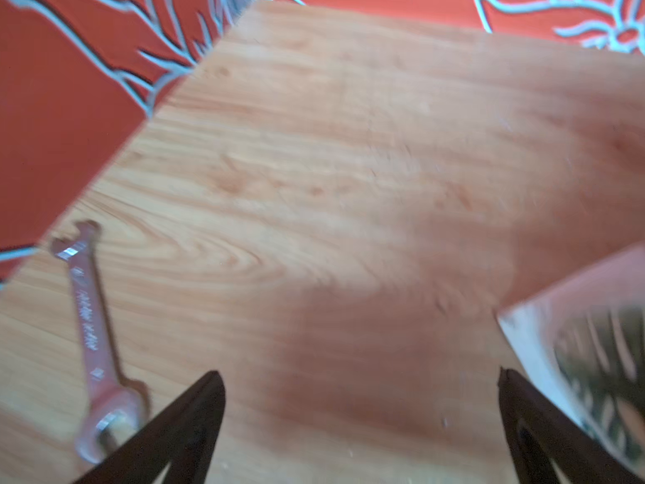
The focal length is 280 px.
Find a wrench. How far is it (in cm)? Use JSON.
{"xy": [116, 399], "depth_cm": 15.0}
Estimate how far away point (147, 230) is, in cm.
20.5
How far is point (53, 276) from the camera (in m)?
0.19
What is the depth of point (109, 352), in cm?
16.3
